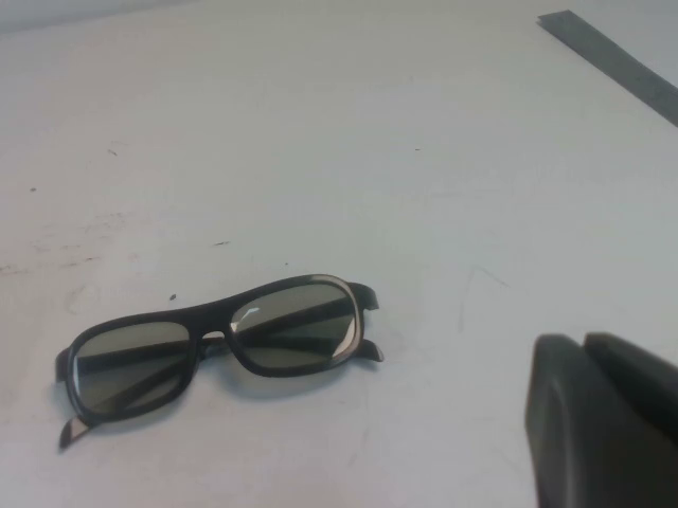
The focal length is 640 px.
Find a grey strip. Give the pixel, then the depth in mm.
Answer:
(614, 58), 490 mm

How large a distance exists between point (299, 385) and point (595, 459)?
236mm

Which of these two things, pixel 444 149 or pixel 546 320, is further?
pixel 444 149

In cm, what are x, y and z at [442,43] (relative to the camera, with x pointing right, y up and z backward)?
(8.9, 19.0, -54.8)

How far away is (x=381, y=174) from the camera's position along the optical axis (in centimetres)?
42.4

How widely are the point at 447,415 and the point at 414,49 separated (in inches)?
14.36

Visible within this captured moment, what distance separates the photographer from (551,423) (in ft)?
0.30

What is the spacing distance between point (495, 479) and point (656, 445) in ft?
0.62

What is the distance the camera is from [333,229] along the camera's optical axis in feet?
1.28

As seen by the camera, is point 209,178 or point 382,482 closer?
point 382,482

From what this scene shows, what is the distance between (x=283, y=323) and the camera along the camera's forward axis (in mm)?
303

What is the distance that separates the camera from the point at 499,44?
53.3cm

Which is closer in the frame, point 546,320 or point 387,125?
point 546,320

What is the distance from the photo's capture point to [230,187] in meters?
0.44

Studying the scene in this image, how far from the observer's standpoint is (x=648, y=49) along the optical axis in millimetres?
494

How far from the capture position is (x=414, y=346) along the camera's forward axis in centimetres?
31.5

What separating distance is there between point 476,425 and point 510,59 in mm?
339

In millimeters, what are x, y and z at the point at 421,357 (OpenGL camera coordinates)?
(41, -43, -310)
